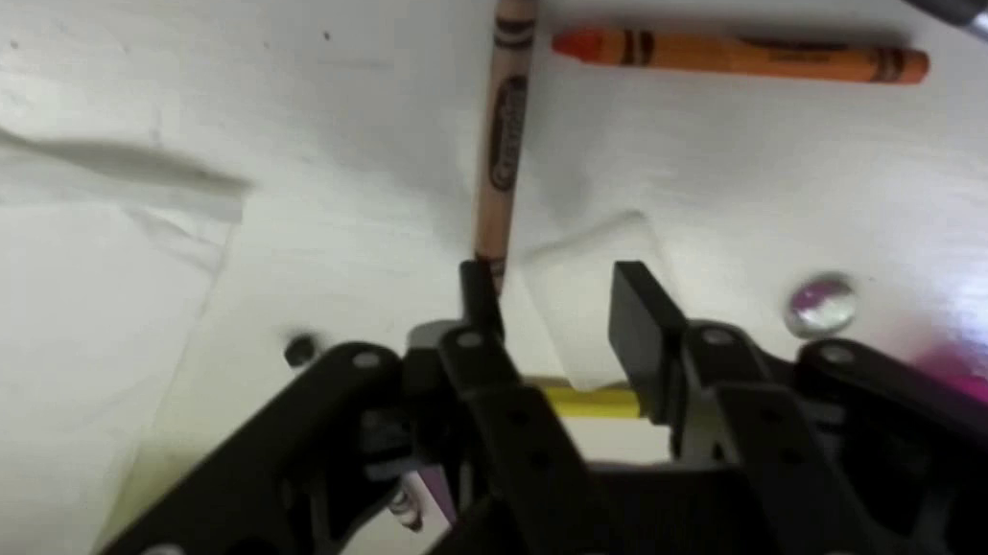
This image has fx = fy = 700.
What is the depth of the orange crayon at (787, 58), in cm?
15.8
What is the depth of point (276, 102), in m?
0.15
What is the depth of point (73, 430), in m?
0.20
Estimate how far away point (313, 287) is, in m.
0.18
